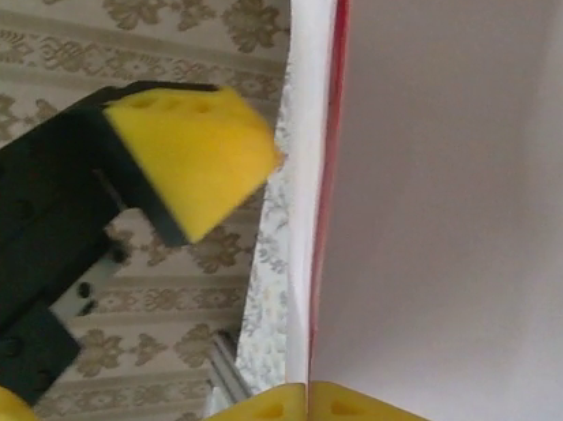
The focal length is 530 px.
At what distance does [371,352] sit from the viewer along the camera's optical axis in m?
0.14

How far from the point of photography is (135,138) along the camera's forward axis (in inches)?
7.18

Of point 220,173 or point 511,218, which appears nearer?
point 511,218

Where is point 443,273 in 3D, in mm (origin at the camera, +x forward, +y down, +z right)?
(143, 17, 44)

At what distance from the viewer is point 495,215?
0.14 meters

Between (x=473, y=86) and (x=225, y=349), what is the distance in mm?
617

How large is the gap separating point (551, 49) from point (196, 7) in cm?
51.2

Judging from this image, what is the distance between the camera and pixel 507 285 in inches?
5.59

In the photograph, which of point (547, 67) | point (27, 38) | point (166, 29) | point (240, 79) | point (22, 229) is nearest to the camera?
point (547, 67)

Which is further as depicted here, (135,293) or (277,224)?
(135,293)

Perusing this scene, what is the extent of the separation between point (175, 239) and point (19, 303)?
58 mm

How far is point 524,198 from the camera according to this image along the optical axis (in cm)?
14.0

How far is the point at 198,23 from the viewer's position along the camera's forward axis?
0.59 meters

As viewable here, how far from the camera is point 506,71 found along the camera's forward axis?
139 millimetres

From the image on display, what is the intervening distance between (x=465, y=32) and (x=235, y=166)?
79 mm

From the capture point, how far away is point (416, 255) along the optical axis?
0.14 metres

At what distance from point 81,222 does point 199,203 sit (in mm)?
43

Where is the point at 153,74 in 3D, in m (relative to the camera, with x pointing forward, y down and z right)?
(0.590, -0.150, -0.141)

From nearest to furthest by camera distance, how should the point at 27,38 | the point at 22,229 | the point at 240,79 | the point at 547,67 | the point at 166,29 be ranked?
the point at 547,67 → the point at 22,229 → the point at 27,38 → the point at 166,29 → the point at 240,79

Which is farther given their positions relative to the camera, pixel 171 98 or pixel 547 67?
pixel 171 98

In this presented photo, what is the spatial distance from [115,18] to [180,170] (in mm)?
440

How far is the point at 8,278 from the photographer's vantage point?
0.17 m

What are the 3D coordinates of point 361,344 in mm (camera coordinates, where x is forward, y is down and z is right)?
(145, 37, 22)
